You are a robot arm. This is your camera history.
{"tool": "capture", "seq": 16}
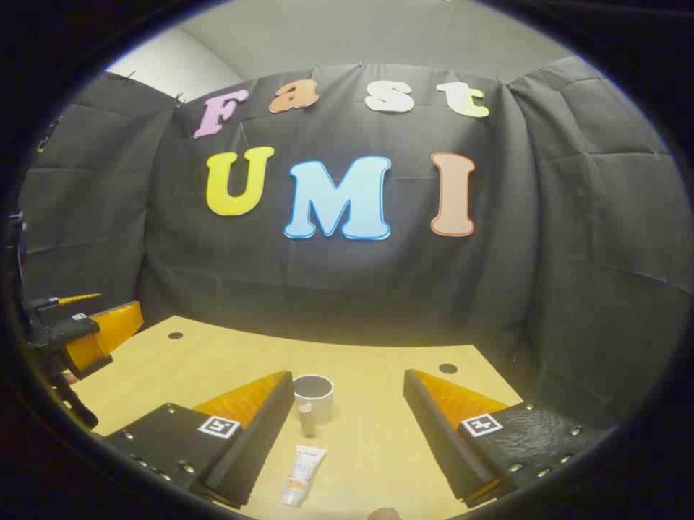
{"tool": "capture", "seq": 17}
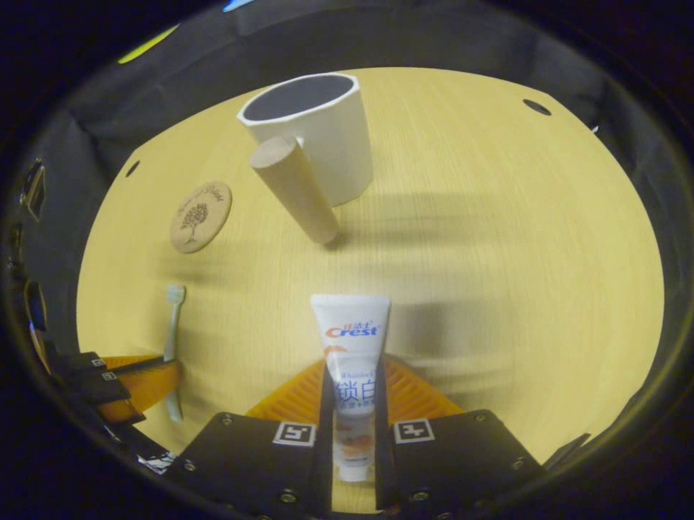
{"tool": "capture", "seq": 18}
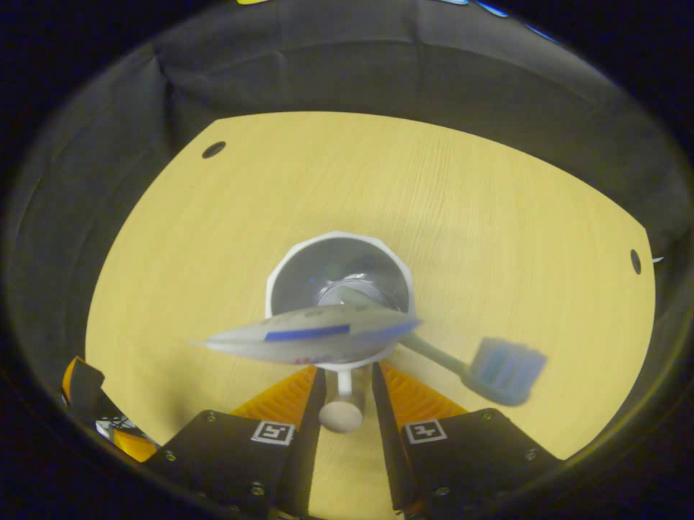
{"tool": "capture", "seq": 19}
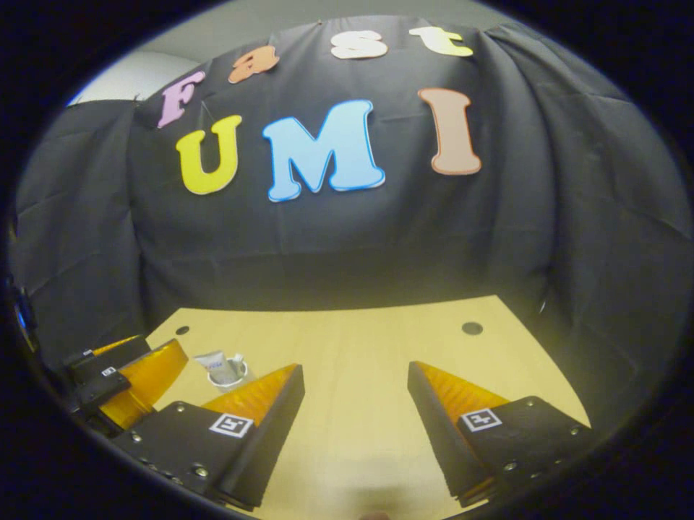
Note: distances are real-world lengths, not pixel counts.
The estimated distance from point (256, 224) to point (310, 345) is 0.442 metres.
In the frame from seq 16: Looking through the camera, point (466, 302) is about 0.687 metres away.
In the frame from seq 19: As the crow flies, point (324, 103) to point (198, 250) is 0.711 metres.
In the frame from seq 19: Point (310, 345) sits 0.517 metres from the camera.
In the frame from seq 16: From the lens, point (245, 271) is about 0.788 metres away.
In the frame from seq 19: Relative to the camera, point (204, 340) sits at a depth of 0.538 metres.
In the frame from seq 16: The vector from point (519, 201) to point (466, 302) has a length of 0.437 metres.
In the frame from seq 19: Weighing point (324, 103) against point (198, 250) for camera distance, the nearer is point (324, 103).
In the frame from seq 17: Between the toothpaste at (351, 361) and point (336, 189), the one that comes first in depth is the toothpaste at (351, 361).
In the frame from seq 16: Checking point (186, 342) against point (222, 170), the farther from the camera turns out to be point (222, 170).
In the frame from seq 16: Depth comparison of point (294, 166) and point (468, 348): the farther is point (294, 166).
